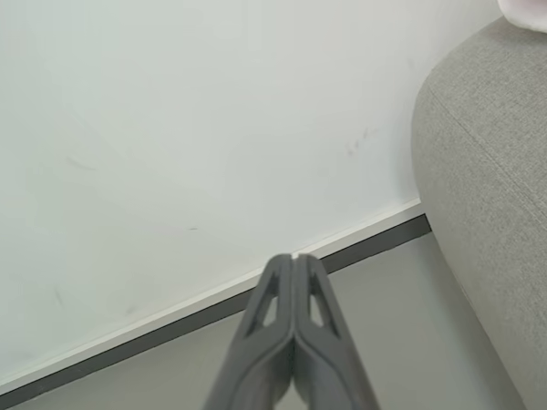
From the lens, point <107, 147> is about 63.0 cm away.
Between point <107, 147> and point <141, 211>, the distance is 11.2 cm.
From the lens, point <202, 20> is about 54.7 cm away.
The estimated depth of point <137, 25> from the camera is 54.7 cm.
Point <141, 211> is at a depth of 69.0 cm.
Point <434, 394> appears at a camera distance of 52.2 cm.
The nearer to the camera, of point <169, 333> and point <65, 40>, is point <65, 40>.
